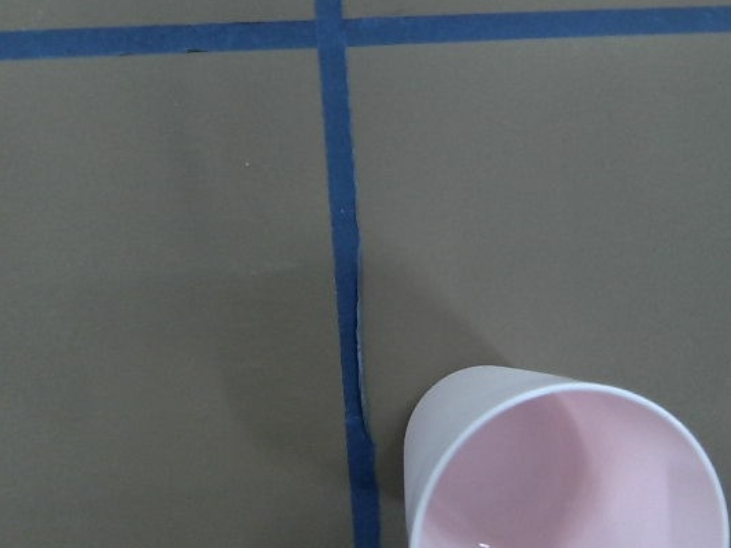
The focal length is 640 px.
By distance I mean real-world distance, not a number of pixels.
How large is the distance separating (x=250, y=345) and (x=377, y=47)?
4.51 inches

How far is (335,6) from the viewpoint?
224mm

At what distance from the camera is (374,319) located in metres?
0.228

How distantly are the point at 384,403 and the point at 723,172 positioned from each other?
0.153 meters

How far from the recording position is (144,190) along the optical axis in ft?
0.725

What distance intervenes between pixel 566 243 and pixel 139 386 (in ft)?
0.523

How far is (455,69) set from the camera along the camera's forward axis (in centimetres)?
22.7

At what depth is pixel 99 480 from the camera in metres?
0.222

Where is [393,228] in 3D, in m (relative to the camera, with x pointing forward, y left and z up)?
(0.227, -0.010, 0.016)

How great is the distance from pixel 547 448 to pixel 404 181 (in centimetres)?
10.7

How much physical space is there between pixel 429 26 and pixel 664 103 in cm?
9.2

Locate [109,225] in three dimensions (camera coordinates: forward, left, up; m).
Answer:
(0.221, 0.087, 0.016)

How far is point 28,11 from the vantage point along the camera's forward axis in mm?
217

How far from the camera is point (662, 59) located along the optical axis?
0.233 metres

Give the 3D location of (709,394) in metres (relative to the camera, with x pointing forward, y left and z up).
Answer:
(0.237, -0.129, -0.045)

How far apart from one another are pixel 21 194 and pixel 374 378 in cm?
13.6

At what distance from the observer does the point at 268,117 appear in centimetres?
22.4

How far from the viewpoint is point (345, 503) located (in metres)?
0.229
